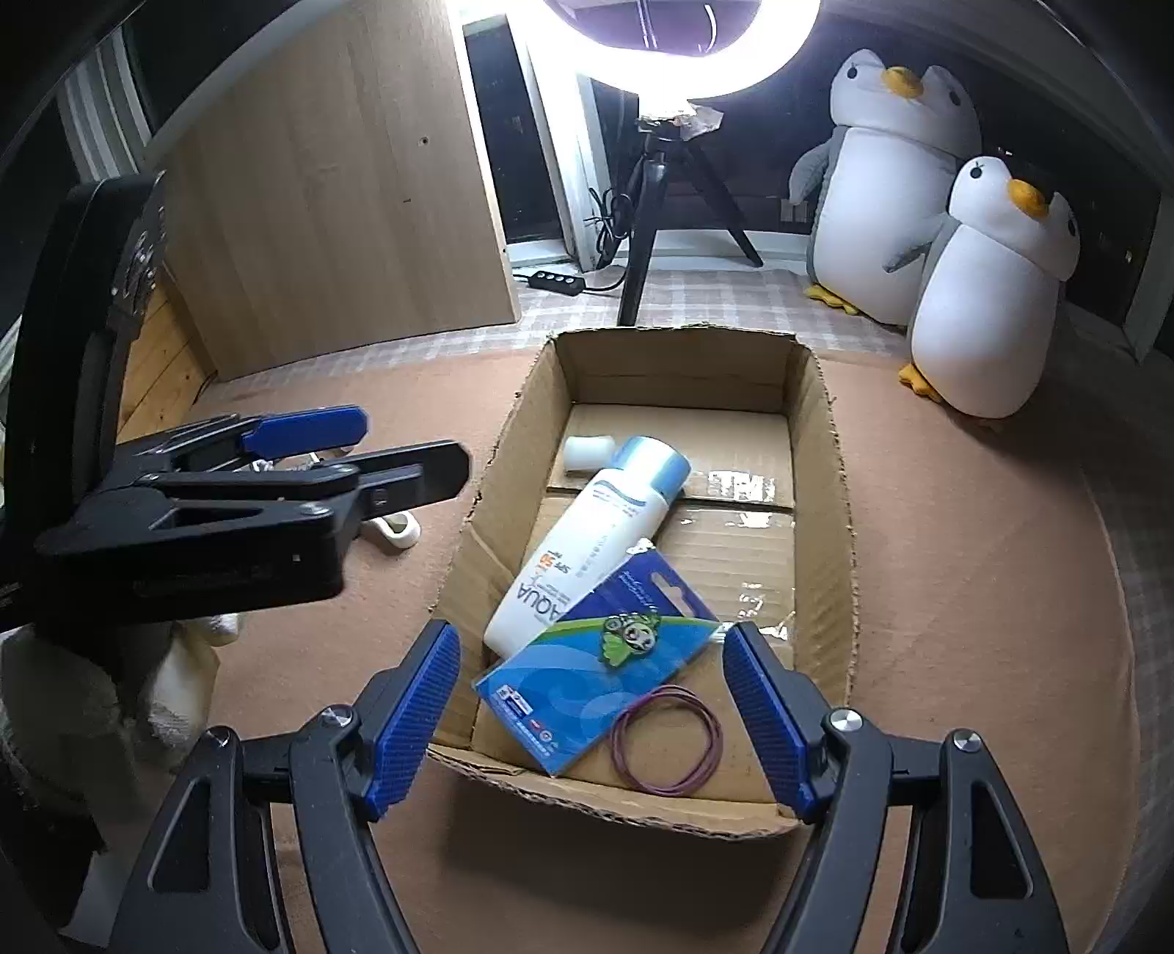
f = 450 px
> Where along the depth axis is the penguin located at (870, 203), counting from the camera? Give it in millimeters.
The camera is 262 mm from the penguin located at (870, 203).
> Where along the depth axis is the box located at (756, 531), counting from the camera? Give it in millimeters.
The camera is 247 mm from the box located at (756, 531).
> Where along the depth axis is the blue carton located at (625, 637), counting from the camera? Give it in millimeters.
The camera is 204 mm from the blue carton located at (625, 637).
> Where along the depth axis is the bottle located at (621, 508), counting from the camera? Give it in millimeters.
The camera is 236 mm from the bottle located at (621, 508).
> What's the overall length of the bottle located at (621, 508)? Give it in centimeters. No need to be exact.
It comes to about 14 cm.
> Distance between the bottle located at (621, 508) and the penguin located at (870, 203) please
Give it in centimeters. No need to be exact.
Around 34 cm, point to point.
